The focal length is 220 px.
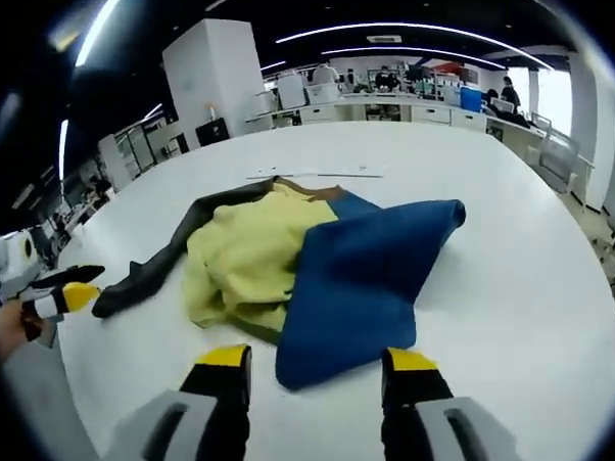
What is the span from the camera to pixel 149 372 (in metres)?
0.136

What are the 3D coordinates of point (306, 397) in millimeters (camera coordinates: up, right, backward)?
(-112, -1, -114)

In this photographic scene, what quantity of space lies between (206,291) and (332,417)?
13.8 centimetres

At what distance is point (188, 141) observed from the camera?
2657 millimetres

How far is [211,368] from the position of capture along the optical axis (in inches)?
2.90

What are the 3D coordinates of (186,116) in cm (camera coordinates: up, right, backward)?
(165.9, -170.5, -239.2)

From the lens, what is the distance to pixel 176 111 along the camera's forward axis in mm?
2400

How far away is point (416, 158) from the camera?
0.397m

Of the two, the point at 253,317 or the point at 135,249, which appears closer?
the point at 253,317

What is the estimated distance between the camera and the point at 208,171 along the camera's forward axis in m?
0.614

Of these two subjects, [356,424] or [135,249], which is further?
[135,249]

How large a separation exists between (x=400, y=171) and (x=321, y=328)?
1.074 ft

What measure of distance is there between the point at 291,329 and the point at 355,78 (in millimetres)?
5881

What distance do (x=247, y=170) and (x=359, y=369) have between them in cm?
49.9

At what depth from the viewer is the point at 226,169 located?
1.865 ft

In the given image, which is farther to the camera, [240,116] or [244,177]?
[240,116]

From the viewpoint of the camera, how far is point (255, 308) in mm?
161

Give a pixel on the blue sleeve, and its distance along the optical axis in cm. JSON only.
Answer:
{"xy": [363, 273], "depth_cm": 15.5}
